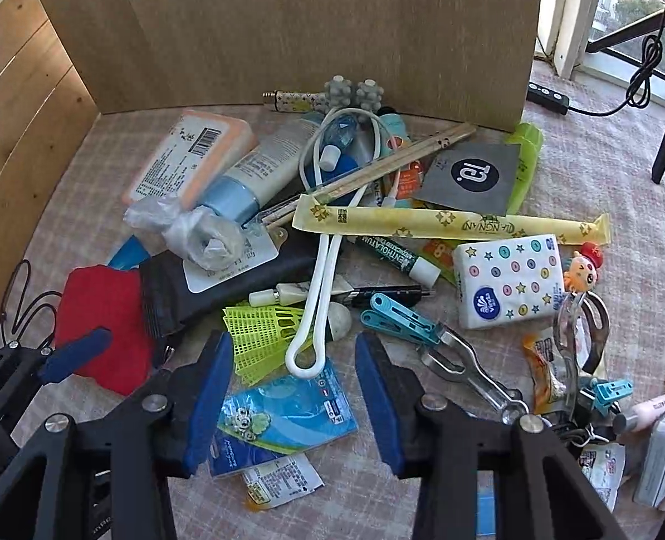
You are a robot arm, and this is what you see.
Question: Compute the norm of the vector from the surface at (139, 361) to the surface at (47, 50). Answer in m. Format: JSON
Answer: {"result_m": 0.442}

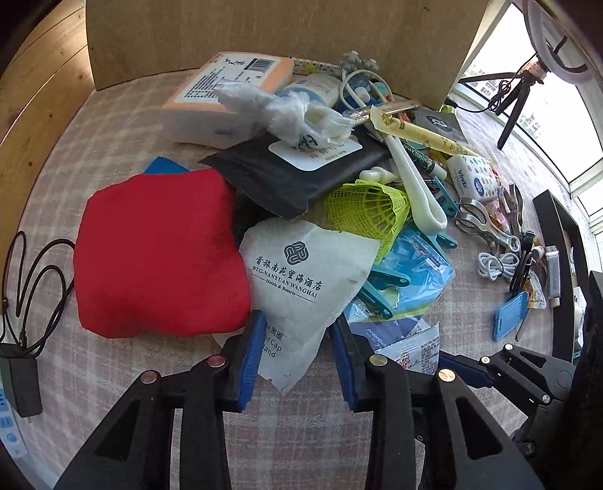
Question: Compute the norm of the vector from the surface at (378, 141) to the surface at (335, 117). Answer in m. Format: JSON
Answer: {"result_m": 0.070}

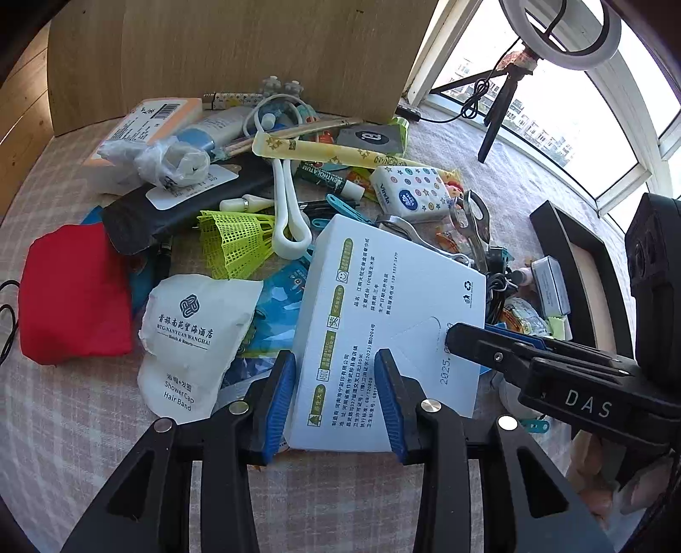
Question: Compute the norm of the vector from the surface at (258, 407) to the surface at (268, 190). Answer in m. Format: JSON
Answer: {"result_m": 0.155}

